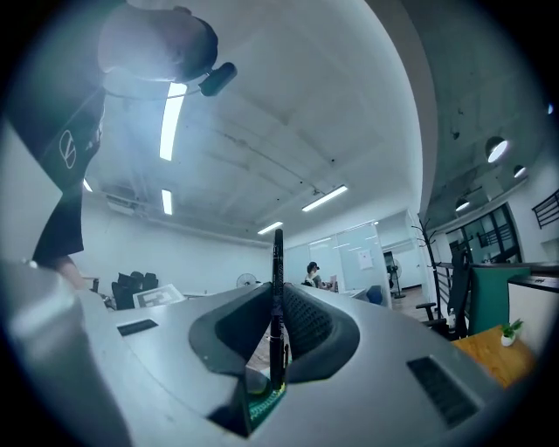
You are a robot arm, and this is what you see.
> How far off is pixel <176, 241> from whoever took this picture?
In this image, the depth of pixel <176, 241> is roughly 4.02m.
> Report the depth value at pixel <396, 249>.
Pixel <396, 249> has a depth from the camera of 4.39m.
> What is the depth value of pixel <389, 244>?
The distance between the lens and pixel <389, 244> is 4.33m.
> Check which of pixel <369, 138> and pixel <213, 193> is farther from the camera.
Comparing how far pixel <369, 138> and pixel <213, 193> are from the camera, the farther is pixel <213, 193>.
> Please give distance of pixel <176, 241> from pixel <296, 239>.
In the real scene, pixel <176, 241> and pixel <296, 239> are separated by 4.55m, point to point.
